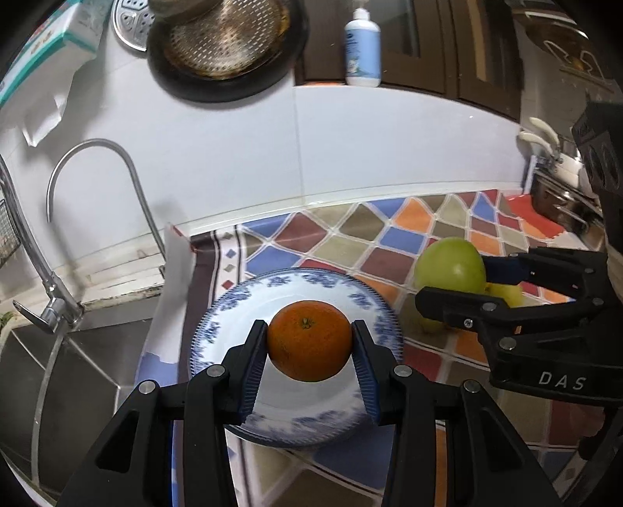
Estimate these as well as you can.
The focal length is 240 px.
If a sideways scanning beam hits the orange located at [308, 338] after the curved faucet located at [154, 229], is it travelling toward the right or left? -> Right.
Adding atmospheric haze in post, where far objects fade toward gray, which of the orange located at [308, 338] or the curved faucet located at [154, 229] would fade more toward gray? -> The curved faucet.
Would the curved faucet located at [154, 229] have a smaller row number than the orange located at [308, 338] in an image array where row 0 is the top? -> Yes.
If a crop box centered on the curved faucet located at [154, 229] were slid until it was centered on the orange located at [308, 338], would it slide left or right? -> Right.
